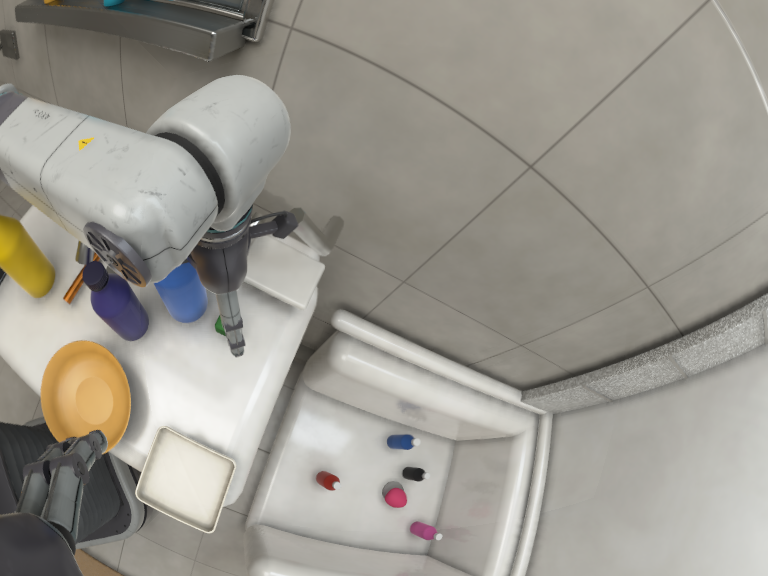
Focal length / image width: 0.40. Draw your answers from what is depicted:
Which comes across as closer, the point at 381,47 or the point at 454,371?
the point at 381,47

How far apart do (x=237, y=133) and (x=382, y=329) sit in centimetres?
79.9

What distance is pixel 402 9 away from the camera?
0.269 meters

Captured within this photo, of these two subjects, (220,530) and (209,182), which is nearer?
(209,182)

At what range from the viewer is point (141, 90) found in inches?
16.23

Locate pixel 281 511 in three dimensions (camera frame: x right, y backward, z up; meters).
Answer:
(-0.388, -0.918, -0.845)

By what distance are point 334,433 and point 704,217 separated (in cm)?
133.0

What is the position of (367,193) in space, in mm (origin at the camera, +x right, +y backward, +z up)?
(-29, -537, 169)

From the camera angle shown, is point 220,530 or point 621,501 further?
point 220,530

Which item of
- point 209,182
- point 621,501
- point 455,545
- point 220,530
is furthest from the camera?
point 455,545

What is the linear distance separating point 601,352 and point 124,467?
155.1 centimetres

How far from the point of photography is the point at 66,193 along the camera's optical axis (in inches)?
3.40

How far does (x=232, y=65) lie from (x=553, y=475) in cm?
148.6

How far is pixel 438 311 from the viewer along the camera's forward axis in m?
0.786

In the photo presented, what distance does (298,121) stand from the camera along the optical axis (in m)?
0.442

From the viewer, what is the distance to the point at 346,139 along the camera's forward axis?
454mm

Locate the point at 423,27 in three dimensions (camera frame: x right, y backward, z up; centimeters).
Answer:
(4.8, -28.4, 31.9)

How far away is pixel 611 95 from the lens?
269 millimetres

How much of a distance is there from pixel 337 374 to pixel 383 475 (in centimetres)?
60.9

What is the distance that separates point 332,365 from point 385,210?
1.682ft

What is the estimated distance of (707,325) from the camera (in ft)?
1.560

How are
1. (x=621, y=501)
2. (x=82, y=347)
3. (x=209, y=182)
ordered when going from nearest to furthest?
(x=209, y=182) → (x=82, y=347) → (x=621, y=501)

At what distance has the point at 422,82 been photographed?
13.71 inches
